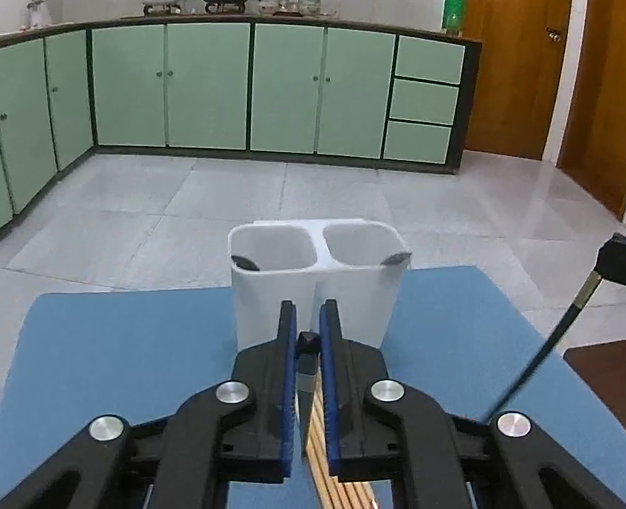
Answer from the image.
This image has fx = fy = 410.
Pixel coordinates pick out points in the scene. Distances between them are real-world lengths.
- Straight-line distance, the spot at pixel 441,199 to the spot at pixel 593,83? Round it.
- 158 centimeters
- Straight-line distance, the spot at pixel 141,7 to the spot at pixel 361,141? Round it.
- 164 centimeters
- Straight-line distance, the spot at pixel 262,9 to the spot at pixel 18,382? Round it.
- 205 centimeters
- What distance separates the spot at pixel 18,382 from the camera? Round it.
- 30 centimeters
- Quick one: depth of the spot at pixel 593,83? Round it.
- 213 centimeters
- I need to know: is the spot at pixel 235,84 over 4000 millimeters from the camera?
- no
